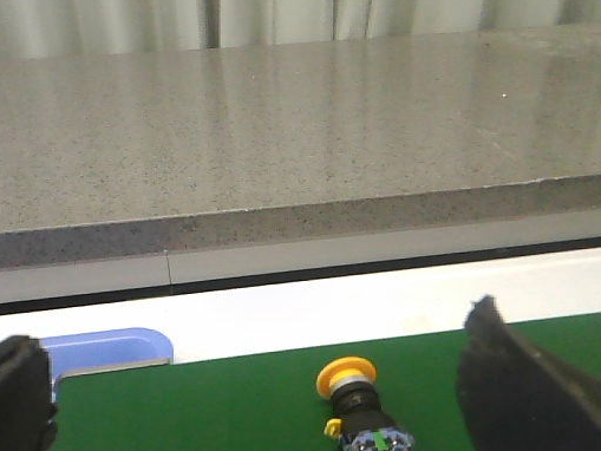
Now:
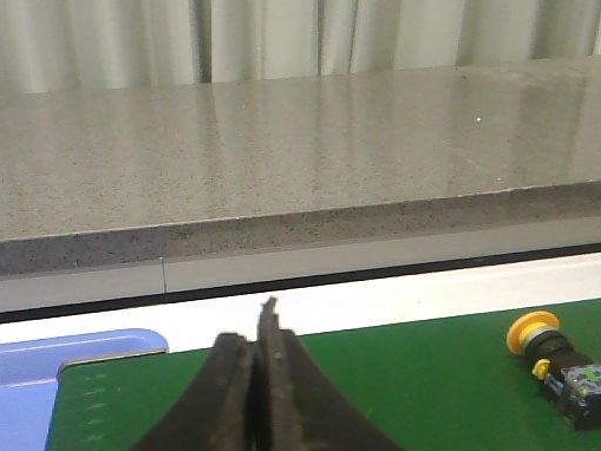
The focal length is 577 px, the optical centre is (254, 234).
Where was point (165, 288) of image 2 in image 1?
[171, 280]
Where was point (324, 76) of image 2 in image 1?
[339, 41]
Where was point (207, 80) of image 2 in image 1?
[214, 45]
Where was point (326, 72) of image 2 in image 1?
[341, 37]
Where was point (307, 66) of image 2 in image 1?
[321, 29]
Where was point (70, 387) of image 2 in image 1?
[66, 407]
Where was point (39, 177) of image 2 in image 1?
[37, 158]
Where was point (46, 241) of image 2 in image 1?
[44, 233]
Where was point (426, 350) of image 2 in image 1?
[450, 367]
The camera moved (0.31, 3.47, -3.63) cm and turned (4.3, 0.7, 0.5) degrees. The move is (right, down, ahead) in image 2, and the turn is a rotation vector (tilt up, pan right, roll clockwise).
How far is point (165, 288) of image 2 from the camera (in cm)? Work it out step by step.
Same point in image 1: (171, 280)
Lens distortion: small
Corrected for the turn = (171, 280) rotated by (-4.3, -0.7, -0.5) degrees = (164, 325)
Shift in y = 325 - 288 = 37 px
Pixels from centre = 325 - 234 = 91 px
Depth = (focal length × move down - pixels from centre × move ahead) / shift = (577 × 3.47 - 91 × (-3.63)) / 37 = (2002.19 - (-330.33)) / 37 = 2332.52 / 37 = 63.0 cm
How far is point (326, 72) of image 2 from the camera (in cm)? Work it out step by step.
Same point in image 1: (341, 37)
Lens distortion: small
Corrected for the turn = (341, 37) rotated by (-4.3, -0.7, -0.5) degrees = (330, 84)
Shift in y = 84 - 72 = 12 px
Pixels from centre = 84 - 234 = -150 px
Depth = (focal length × move down - pixels from centre × move ahead) / shift = (577 × 3.47 - (-150) × (-3.63)) / 12 = (2002.19 - 544.5) / 12 = 1457.69 / 12 = 121.5 cm
